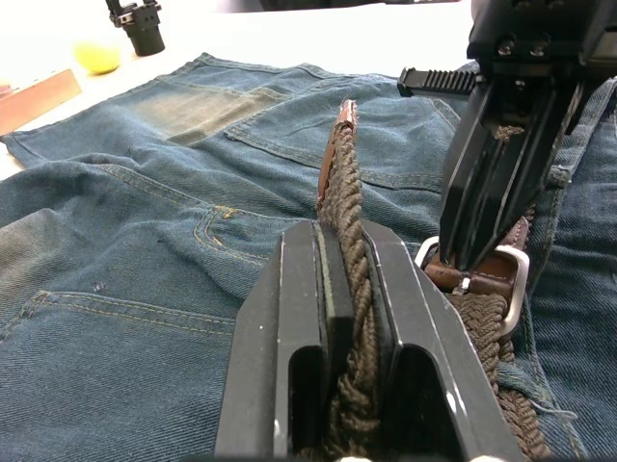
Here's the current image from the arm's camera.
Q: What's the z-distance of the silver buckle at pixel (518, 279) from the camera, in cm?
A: 15.2
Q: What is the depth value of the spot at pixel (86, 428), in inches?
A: 6.5
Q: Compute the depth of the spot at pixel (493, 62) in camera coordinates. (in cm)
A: 13.9
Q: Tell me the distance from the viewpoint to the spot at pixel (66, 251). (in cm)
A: 25.0
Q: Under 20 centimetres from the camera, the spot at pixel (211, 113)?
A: No.
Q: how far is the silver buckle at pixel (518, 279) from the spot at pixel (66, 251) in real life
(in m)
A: 0.264
